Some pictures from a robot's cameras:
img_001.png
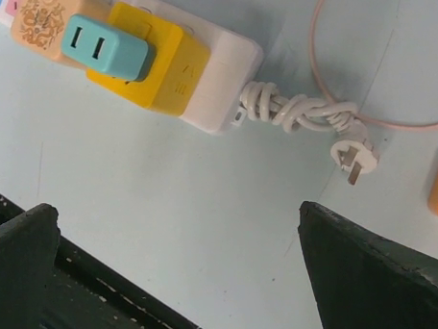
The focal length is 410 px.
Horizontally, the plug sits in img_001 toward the right.
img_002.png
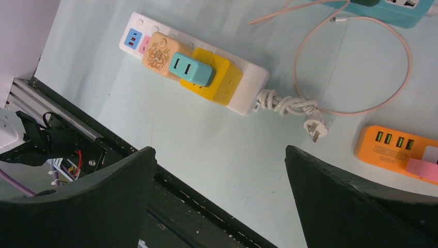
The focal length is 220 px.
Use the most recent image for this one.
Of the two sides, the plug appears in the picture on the right.
